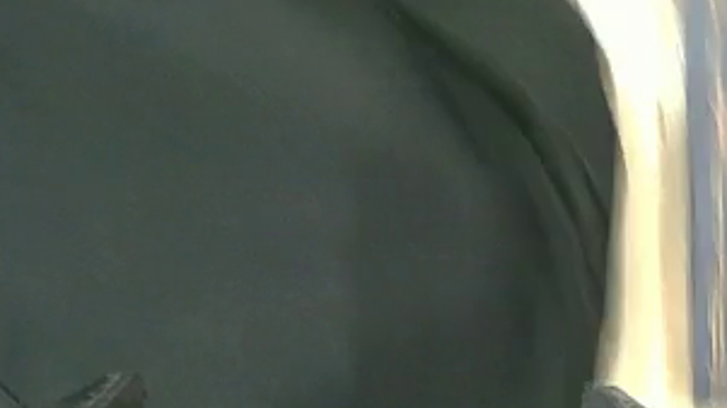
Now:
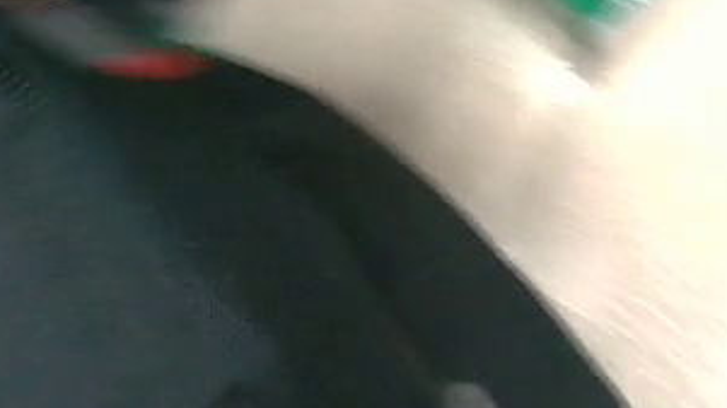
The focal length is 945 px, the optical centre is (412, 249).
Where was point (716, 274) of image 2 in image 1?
out of view
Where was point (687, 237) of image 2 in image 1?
out of view
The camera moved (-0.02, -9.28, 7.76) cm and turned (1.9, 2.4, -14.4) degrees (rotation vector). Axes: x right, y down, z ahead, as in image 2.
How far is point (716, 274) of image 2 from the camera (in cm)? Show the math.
Match in image 1: out of view, so can't triangulate
Depth ~ 19.9 cm
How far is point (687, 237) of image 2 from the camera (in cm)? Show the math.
Match in image 1: out of view, so can't triangulate
Depth ~ 20.1 cm
